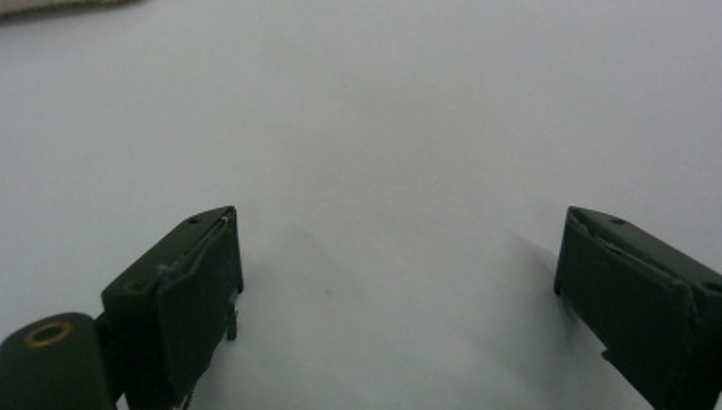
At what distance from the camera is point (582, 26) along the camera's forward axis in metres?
0.15

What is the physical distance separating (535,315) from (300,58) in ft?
0.37

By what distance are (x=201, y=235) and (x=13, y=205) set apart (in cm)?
8.2

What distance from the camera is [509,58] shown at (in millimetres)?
142

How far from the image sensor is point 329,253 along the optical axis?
0.10 meters

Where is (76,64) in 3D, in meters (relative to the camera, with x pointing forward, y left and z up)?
(0.142, 0.103, 0.051)

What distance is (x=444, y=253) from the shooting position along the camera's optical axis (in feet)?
0.35

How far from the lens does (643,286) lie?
2.46 inches

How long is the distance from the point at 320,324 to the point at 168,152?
7.2cm

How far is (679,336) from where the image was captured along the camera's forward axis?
5.6cm

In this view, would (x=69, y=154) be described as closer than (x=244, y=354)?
No

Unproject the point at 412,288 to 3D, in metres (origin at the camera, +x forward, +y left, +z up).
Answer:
(0.101, -0.013, -0.021)

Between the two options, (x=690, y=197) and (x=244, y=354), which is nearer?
(x=244, y=354)

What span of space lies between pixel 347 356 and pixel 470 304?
33 millimetres

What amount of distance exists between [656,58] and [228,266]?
164mm

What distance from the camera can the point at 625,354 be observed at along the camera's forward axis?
6.7cm

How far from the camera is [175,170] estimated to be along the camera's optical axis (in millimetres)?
119

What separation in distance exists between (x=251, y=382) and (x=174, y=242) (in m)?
0.04

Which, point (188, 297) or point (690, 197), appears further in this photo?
point (690, 197)

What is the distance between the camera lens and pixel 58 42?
0.15 m

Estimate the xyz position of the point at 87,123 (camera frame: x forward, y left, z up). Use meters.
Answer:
(0.128, 0.089, 0.027)

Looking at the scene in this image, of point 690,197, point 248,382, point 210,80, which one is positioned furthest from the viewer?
point 210,80

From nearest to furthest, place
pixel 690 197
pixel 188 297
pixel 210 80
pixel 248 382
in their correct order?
pixel 188 297, pixel 248 382, pixel 690 197, pixel 210 80
